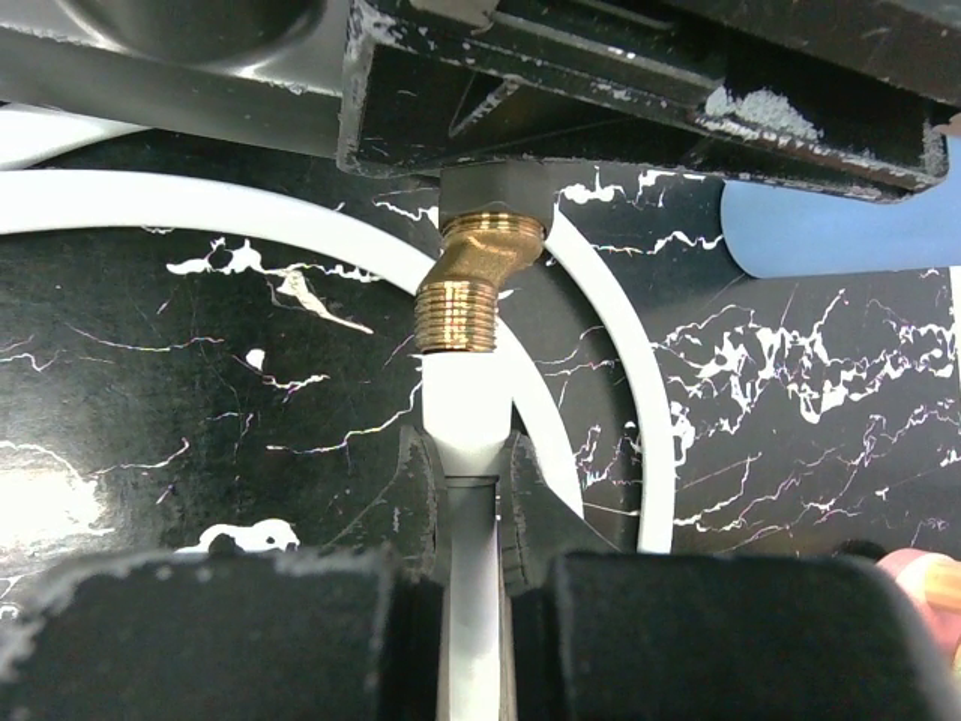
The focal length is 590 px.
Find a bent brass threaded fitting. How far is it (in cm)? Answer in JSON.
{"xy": [488, 247], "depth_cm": 13.8}
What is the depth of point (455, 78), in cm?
10.7
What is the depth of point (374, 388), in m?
0.20
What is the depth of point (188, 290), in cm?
17.3
